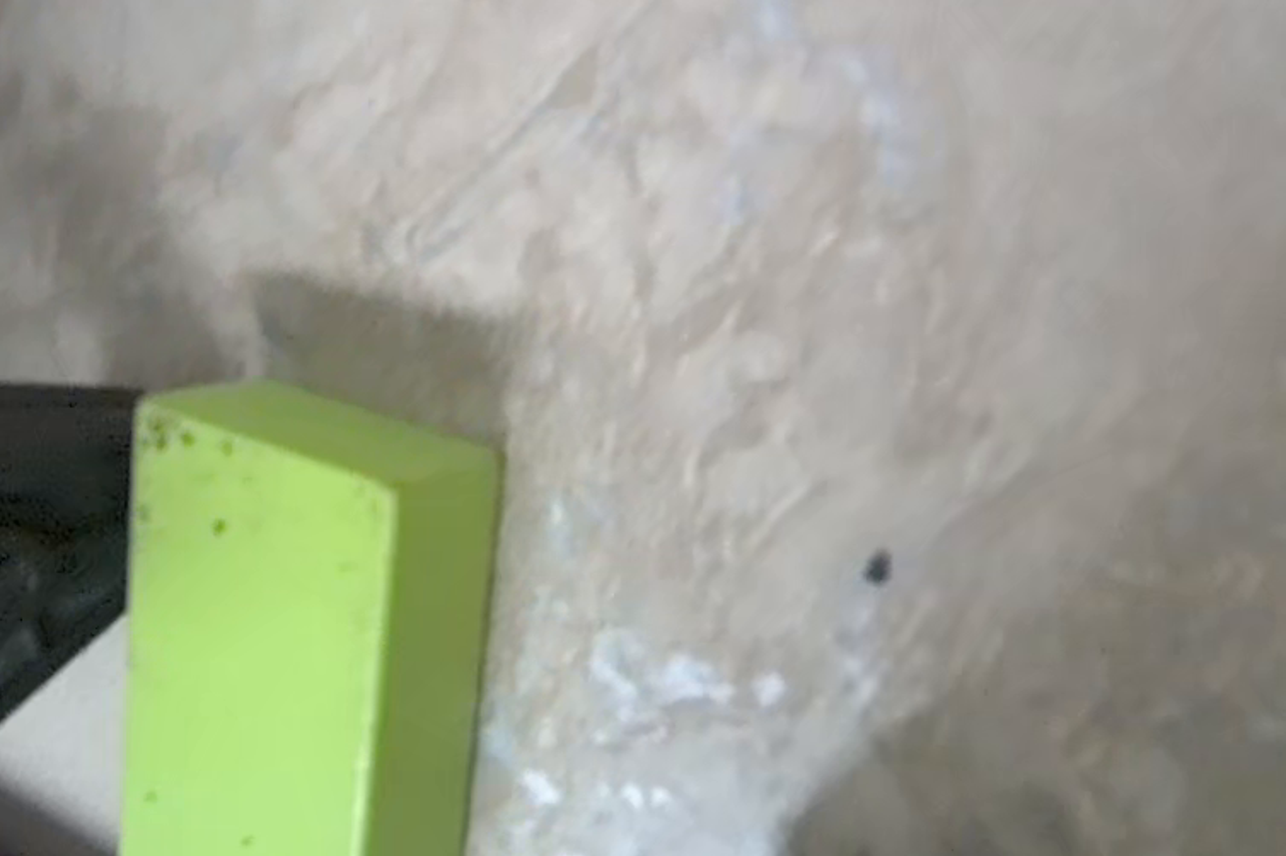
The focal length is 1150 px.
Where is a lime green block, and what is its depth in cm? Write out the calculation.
Position in the image: (290, 769)
Endpoints: (124, 755), (469, 787)
Apparent size = sqrt((469 - 124)^2 + (787 - 755)^2) = 346 px
Real size ≈ 3.3 cm
Depth = focal length * real size / apparent size = 1150 * 3.3 / 346 = 11.0 cm
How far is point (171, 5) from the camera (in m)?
0.12
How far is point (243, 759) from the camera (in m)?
0.10
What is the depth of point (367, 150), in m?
0.11
